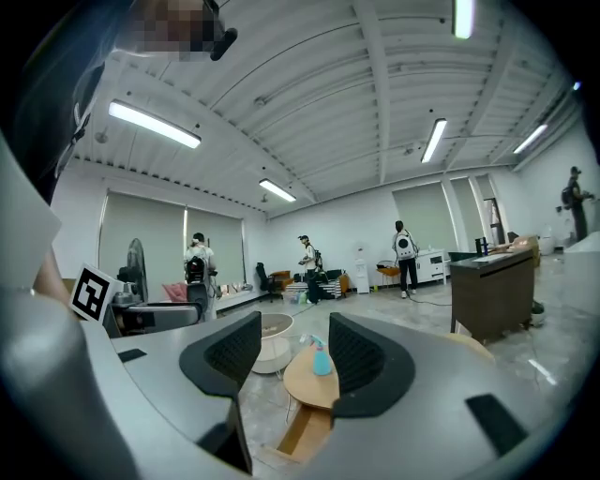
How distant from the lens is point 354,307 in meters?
2.43

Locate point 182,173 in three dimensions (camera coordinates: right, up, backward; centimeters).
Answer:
(-217.6, 135.0, -211.3)

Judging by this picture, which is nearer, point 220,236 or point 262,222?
point 220,236

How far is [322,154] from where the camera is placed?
90.99 inches

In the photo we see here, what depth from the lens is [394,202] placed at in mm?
3189

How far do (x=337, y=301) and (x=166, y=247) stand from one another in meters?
3.79

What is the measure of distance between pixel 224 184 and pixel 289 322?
300.7 centimetres

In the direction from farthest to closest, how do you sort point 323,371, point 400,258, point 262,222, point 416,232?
point 262,222, point 416,232, point 400,258, point 323,371

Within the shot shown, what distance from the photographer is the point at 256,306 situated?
333.9 cm

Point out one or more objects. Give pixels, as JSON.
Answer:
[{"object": "table", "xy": [318, 383]}]

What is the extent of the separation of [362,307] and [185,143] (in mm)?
3600

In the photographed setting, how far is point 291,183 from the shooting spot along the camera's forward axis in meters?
2.89

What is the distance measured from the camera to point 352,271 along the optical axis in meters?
3.59

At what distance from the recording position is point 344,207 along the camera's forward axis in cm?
378.9

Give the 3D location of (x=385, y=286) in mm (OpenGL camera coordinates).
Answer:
(2254, -1060, -3160)

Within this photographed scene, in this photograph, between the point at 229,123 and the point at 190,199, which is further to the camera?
the point at 190,199

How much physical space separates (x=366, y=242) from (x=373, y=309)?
186.6 centimetres

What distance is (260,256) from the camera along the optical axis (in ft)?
14.55
